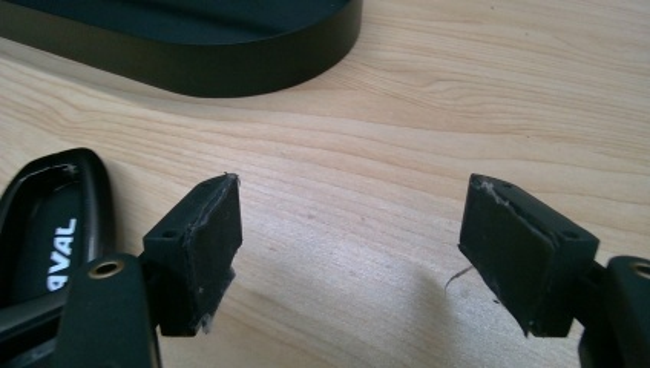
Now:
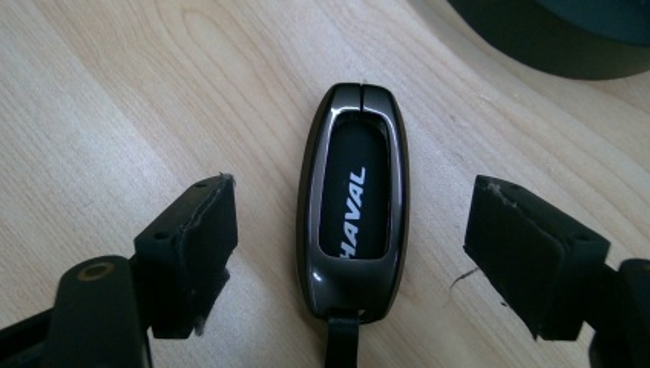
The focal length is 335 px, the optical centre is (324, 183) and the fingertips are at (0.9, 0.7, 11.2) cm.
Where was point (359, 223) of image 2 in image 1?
[68, 270]
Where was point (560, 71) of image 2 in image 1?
[261, 89]
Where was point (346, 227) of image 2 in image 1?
[50, 280]
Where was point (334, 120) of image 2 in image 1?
[19, 187]
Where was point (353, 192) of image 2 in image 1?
[60, 244]
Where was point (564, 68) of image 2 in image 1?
[259, 85]
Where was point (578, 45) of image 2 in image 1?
[233, 57]
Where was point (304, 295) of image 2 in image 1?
out of view
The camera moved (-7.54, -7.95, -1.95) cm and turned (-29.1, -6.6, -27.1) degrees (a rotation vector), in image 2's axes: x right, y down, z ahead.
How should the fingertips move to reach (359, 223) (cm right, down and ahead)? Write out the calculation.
Same point in image 1: (68, 270)
Lens distortion: small
Without the rotation = (68, 270) rotated by (29.1, 6.6, 27.1) degrees = (134, -18)
Shift in y = -18 − 223 = -241 px
Pixels from centre = -18 − 183 = -201 px
Depth = (focal length × move down − pixels from centre × move ahead) / shift = (335 × (-7.95) − (-201) × (-1.95)) / (-241) = (-2663.25 − 391.95) / (-241) = -3055.2 / (-241) = 12.7 cm
Right of the camera = (x − centre x) × depth / focal length = (359 − 324) × 12.7 / 335 = 1.3 cm
Down from the camera = (y − centre y) × depth / focal length = (223 − 183) × 12.7 / 335 = 1.5 cm
From the fingertips = (right, down, depth) − fingertips = (1.3, 1.5, 12.7) − (0.9, 0.7, 11.2) = (0.4, 0.8, 1.5) cm
Between the fingers? maybe
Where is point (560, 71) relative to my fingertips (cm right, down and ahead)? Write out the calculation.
Same point in image 1: (261, 89)
Lens distortion: small
Without the rotation = (261, 89) rotated by (29.1, 6.6, 27.1) degrees = (401, -158)
Shift in y = -158 − 71 = -229 px
Pixels from centre = -158 − 183 = -341 px
Depth = (focal length × move down − pixels from centre × move ahead) / shift = (335 × (-7.95) − (-341) × (-1.95)) / (-229) = (-2663.25 − 664.95) / (-229) = -3328.2 / (-229) = 14.5 cm
Right of the camera = (x − centre x) × depth / focal length = (560 − 324) × 14.5 / 335 = 10.2 cm
Down from the camera = (y − centre y) × depth / focal length = (71 − 183) × 14.5 / 335 = -4.8 cm
From the fingertips = (right, down, depth) − fingertips = (10.2, -4.8, 14.5) − (0.9, 0.7, 11.2) = (9.3, -5.5, 3.3) cm
Between the fingers? no
